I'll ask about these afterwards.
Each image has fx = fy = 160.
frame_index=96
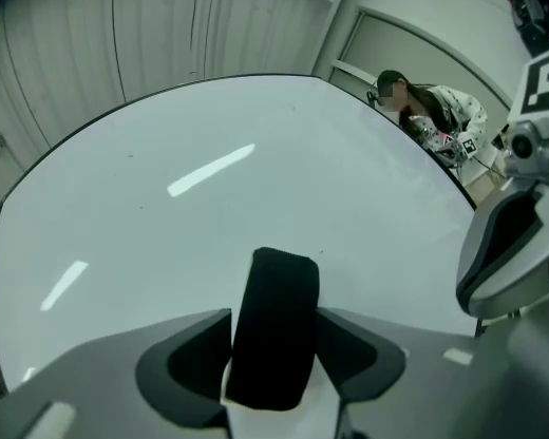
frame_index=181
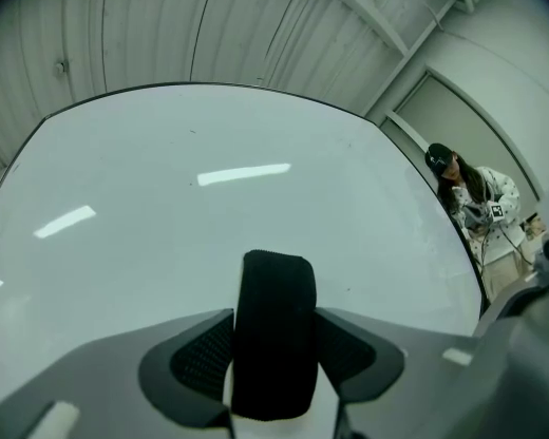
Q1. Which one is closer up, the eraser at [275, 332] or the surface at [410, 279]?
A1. The eraser at [275, 332]

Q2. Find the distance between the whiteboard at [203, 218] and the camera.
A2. Approximately 13.1 cm

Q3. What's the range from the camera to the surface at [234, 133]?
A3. Approximately 21.1 cm

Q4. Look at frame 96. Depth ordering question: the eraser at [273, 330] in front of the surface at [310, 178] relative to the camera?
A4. Yes

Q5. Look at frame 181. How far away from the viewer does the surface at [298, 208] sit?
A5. Approximately 17.1 cm

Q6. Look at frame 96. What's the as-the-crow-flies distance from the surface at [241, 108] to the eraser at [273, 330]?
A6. Approximately 33.2 cm

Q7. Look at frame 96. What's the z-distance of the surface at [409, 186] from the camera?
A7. Approximately 24.7 cm

